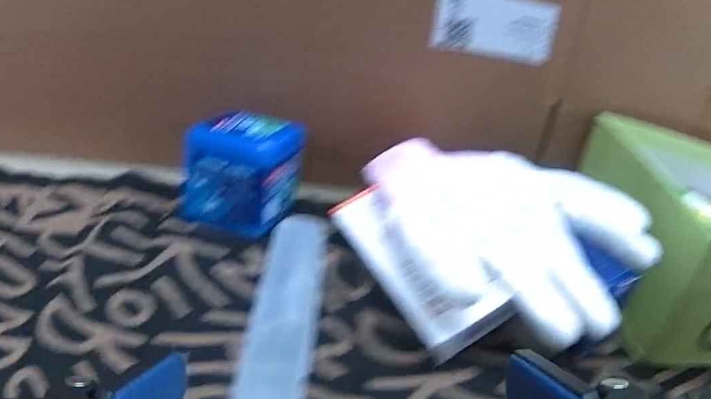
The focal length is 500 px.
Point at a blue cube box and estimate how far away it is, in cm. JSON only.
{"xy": [244, 171], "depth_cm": 26.6}
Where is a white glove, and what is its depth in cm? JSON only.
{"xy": [511, 225], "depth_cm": 24.0}
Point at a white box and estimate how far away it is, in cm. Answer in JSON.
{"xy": [410, 279], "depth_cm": 24.6}
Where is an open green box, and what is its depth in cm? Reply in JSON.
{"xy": [680, 306], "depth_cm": 21.8}
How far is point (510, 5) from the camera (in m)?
0.285
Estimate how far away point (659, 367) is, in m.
0.242
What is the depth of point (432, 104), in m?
0.325
